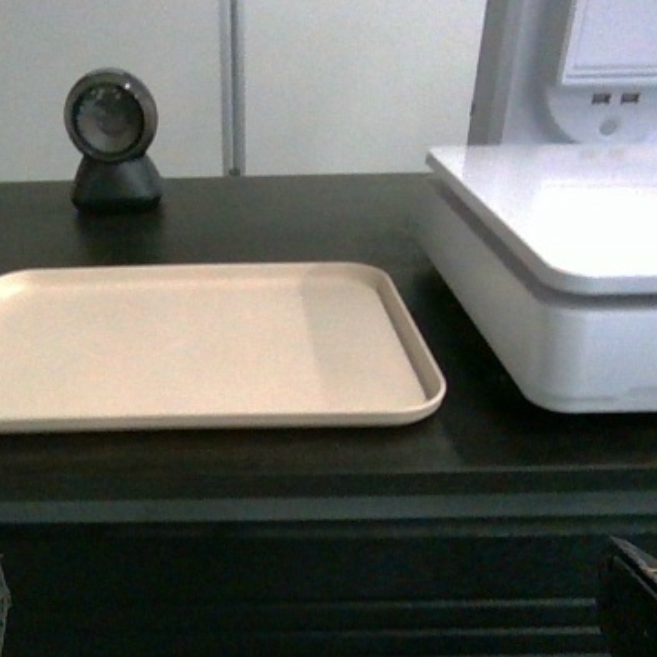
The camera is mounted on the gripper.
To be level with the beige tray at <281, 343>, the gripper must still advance 35.5 centimetres.
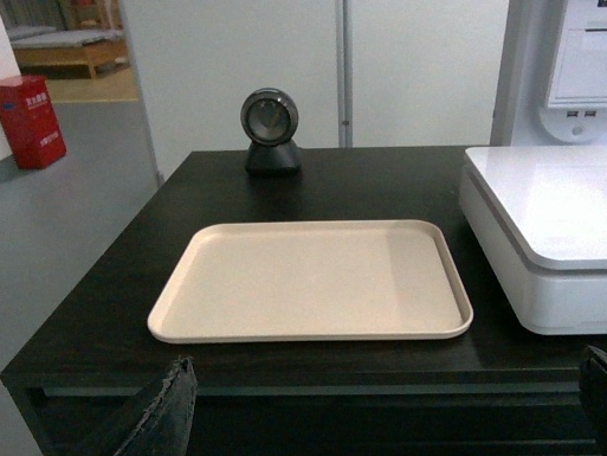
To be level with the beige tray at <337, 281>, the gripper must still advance 34.8 centimetres.
